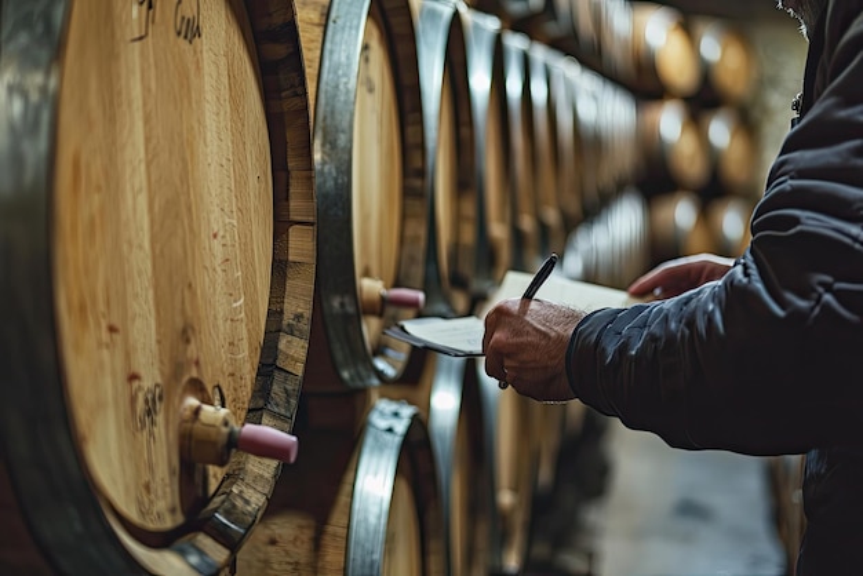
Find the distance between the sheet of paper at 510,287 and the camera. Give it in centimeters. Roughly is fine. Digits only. 165
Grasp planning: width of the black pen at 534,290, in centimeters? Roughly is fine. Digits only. 1
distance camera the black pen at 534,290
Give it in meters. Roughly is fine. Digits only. 1.45
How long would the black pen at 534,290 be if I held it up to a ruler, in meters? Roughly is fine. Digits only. 0.13
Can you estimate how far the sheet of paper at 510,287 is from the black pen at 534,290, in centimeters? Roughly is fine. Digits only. 20
